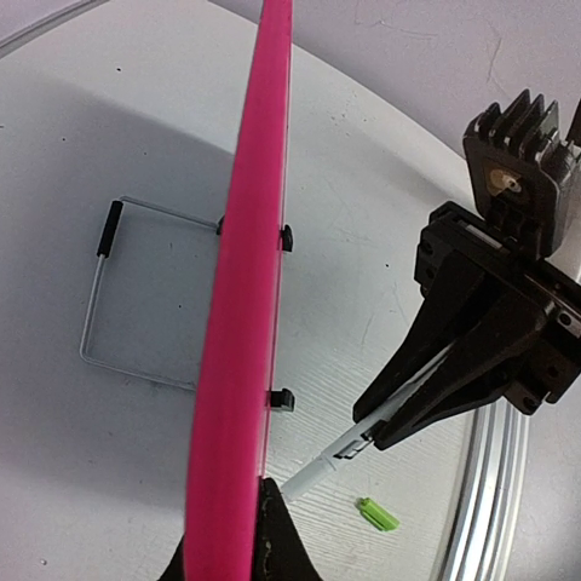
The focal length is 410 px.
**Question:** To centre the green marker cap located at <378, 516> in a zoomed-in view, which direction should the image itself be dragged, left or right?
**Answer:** left

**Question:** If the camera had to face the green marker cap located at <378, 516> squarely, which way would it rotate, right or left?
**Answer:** right

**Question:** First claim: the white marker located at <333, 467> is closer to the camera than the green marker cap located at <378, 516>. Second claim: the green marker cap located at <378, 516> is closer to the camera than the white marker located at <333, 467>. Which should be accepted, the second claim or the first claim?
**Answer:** the first claim

